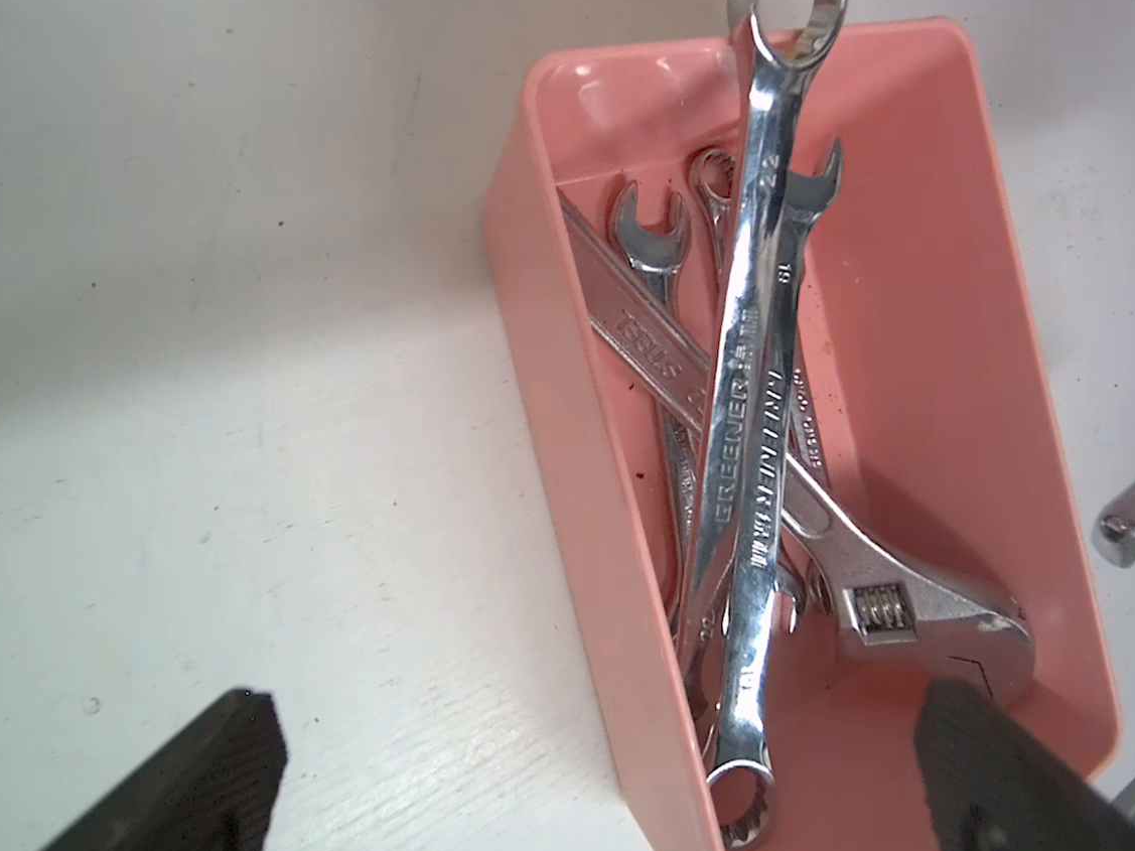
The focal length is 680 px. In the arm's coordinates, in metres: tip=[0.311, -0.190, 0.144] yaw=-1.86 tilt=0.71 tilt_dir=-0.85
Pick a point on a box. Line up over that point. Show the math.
Box: at (955, 321)
Where the gripper would land: (431, 548)
Offset right in the image ~ 0.175 m
Offset up in the image ~ 0.072 m
Image right, in the arm's axes = (cos(yaw), sin(yaw)) = (cos(-1.86), sin(-1.86)) = (-0.285, -0.958)
Image up, in the arm's axes = (-sin(yaw), cos(yaw)) = (0.958, -0.285)
Move = offset right * image right + offset up * image up = 0.175 * (-0.285, -0.958) + 0.072 * (0.958, -0.285) = (0.019, -0.188) m
New position = tip + move = (0.311, -0.190) + (0.019, -0.188) = (0.330, -0.378) m
Distance to move = sqrt(0.019**2 + (-0.188)**2) = 0.189 m
Lined up before the move (within 0.02 m)? 0.189 >= 0.02, so no
